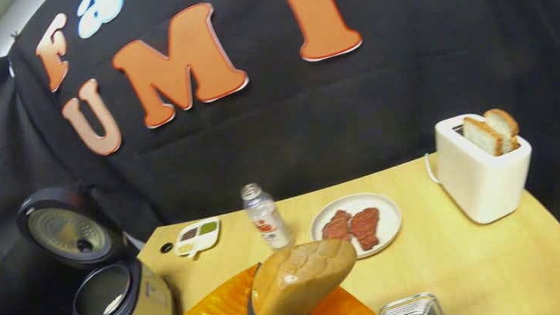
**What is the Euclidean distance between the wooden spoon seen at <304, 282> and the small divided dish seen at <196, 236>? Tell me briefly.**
Around 73.0 centimeters.

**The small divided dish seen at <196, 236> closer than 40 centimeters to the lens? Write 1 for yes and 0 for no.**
0

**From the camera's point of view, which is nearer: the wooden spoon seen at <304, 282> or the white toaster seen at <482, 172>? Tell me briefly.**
The wooden spoon is closer.

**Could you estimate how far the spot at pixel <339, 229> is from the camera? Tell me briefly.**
Roughly 53.5 centimeters from the viewpoint.

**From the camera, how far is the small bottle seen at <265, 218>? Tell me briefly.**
50.4 centimeters or so.

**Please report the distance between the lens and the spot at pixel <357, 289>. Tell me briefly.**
38.1 centimeters.

